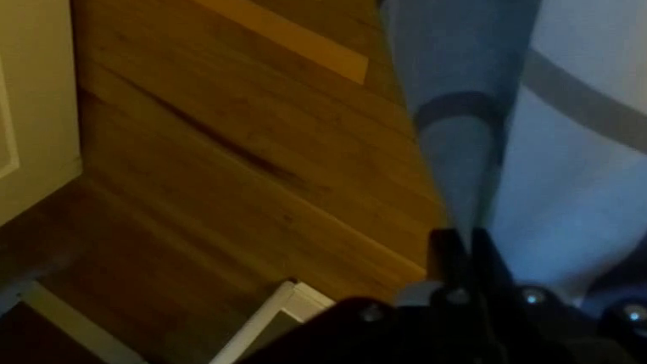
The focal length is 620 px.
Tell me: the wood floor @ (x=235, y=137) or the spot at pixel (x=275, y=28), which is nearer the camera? the spot at pixel (x=275, y=28)
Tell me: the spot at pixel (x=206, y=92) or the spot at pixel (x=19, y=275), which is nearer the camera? the spot at pixel (x=206, y=92)
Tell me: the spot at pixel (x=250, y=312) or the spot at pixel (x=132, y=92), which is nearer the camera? the spot at pixel (x=132, y=92)
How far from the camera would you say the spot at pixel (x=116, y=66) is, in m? ~1.68 m
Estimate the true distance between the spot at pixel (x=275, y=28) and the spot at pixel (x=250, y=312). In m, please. ~1.00 m
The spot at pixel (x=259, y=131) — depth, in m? ~1.50 m
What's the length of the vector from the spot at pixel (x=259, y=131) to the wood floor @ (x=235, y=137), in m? ~0.09 m
